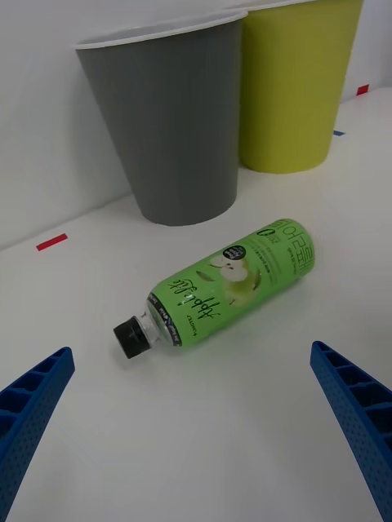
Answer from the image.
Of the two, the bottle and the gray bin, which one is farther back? The gray bin.
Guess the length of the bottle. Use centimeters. 20.1 centimeters.
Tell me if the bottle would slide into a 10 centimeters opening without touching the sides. Yes.
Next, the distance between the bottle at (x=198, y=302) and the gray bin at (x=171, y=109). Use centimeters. 21.6 centimeters.
